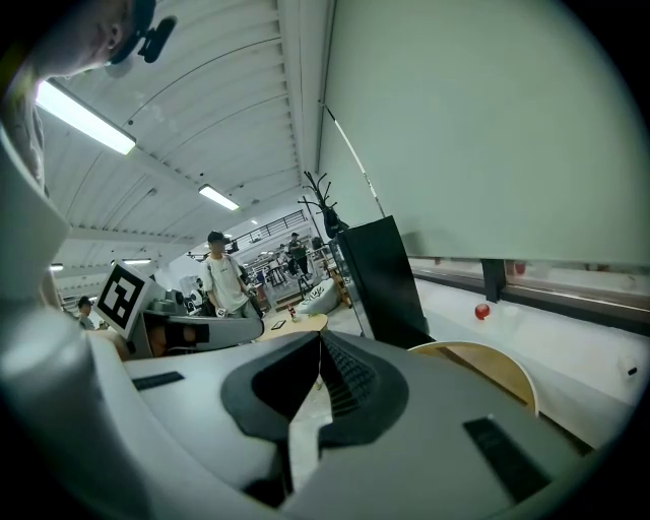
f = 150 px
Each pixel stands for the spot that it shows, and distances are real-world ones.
* **est. distance pixel column 247, row 187 to pixel column 183, row 212:** 1.47 m
* **pixel column 333, row 131 depth beyond pixel column 456, row 180:** 0.95 m
* **pixel column 253, row 129 depth (from camera):** 1.63 m
* **pixel column 247, row 187 depth value:** 2.95 m
